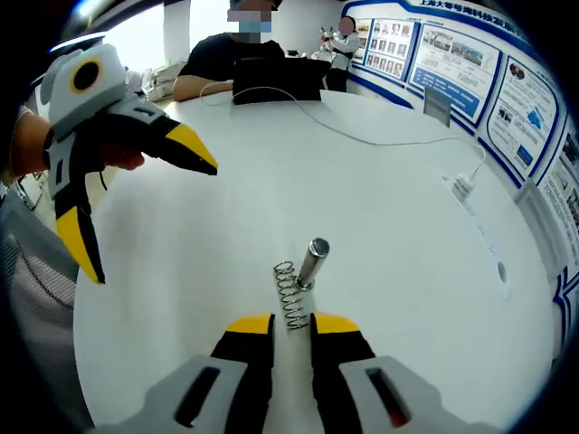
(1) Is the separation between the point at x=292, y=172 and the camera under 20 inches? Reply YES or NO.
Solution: YES
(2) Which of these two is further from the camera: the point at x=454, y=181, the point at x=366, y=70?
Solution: the point at x=366, y=70
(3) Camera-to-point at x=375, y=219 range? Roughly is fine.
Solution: 7 inches
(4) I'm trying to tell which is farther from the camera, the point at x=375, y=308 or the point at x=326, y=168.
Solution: the point at x=326, y=168
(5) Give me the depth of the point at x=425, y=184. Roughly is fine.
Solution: 10 inches
